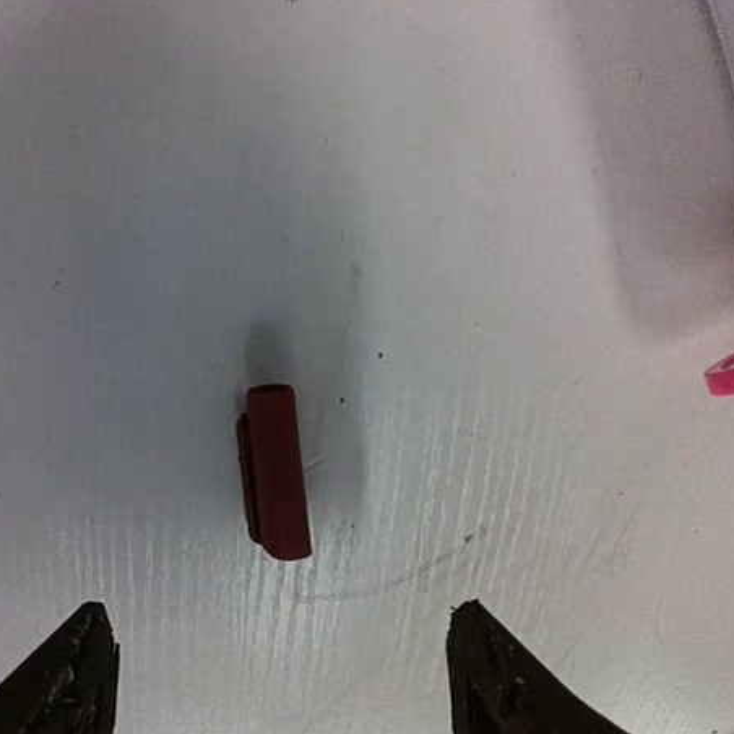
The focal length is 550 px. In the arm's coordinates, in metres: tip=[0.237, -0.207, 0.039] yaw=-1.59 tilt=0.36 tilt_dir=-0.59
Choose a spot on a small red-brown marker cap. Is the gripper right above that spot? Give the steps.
Small red-brown marker cap: at (267, 427)
Where the gripper would land: (261, 546)
Offset right in the image ≈ 0.001 m
Offset up in the image ≈ 0.029 m
Image right, in the arm's axes = (cos(yaw), sin(yaw)) = (cos(-1.59), sin(-1.59)) = (-0.019, -1.000)
Image up, in the arm's axes = (-sin(yaw), cos(yaw)) = (1.000, -0.019)
Move = offset right · image right + offset up · image up = 0.001 · (-0.019, -1.000) + 0.029 · (1.000, -0.019) = (0.029, -0.002) m
Target = tip + move = (0.237, -0.207) + (0.029, -0.002) = (0.266, -0.209) m
Distance to move = √(0.029² + (-0.002)²) = 0.029 m
Lined up (within 0.02 m)? 0.029 ≥ 0.02, so no
